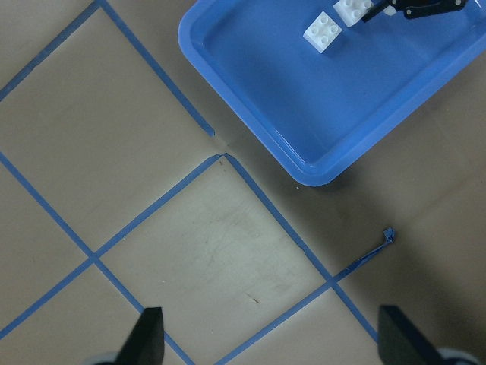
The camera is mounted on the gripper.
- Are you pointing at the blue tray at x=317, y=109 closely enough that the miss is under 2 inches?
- no
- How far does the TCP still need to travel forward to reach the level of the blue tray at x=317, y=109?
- 308 millimetres
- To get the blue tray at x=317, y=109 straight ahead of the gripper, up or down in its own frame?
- up
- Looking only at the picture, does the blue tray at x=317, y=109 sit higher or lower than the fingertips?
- higher
